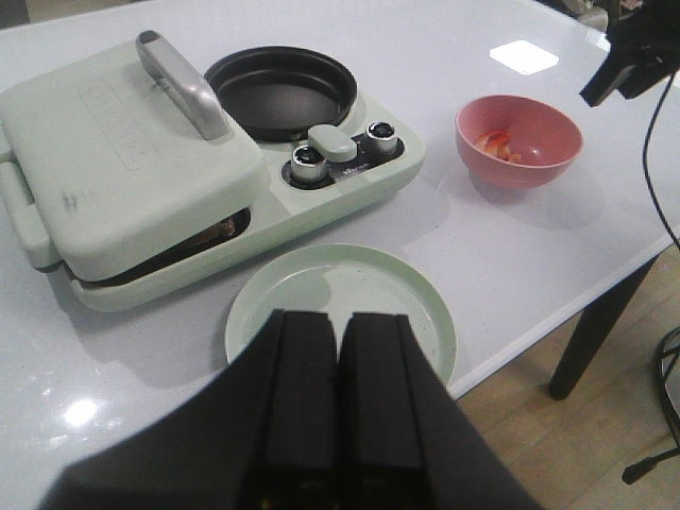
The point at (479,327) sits 17.9 in from the camera.
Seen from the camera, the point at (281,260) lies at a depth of 18.4 in.
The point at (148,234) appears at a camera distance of 14.9 in.
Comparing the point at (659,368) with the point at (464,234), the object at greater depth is the point at (659,368).
